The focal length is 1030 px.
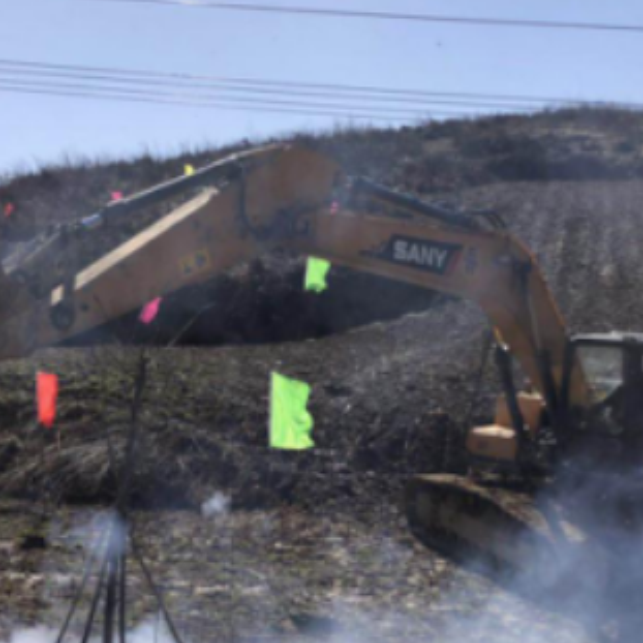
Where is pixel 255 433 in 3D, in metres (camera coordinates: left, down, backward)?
(0.84, 1.42, -13.08)

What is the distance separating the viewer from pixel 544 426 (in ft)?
32.6

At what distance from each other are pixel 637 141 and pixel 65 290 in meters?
28.4

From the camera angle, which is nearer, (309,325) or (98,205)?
(309,325)

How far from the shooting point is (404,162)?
28847mm

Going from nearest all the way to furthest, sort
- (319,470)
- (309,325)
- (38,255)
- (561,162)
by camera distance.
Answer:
(38,255), (319,470), (309,325), (561,162)

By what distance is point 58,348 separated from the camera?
16.8 m

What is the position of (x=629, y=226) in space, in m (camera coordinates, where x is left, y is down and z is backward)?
(-6.88, -2.12, -22.78)

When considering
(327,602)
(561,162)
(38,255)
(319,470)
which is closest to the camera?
(38,255)

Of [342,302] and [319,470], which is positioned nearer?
[319,470]

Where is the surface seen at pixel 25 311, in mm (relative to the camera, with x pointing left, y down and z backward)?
(1720, -59, -6044)

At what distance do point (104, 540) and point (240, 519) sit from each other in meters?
1.96

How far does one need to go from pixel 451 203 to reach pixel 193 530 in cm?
1491

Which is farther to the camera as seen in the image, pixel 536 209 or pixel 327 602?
pixel 536 209

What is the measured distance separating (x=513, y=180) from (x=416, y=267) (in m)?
20.5

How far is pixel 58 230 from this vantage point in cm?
648

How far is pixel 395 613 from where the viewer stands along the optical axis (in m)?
8.13

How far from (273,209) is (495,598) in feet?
12.2

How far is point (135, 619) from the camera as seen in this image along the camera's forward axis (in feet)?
25.1

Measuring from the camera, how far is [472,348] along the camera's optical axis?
1590 centimetres

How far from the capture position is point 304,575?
30.2ft

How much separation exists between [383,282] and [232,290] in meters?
3.09

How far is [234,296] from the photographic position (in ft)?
67.8
